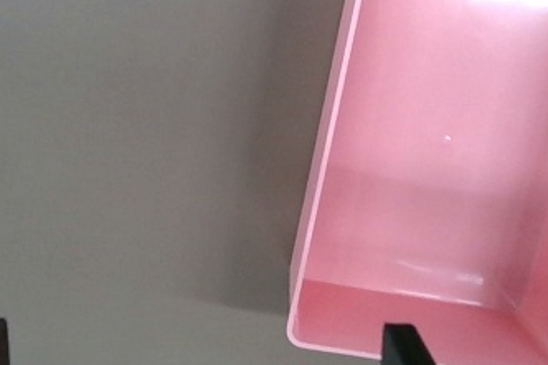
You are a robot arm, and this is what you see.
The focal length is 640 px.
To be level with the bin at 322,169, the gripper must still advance 0.300 m.
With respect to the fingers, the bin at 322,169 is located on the right.
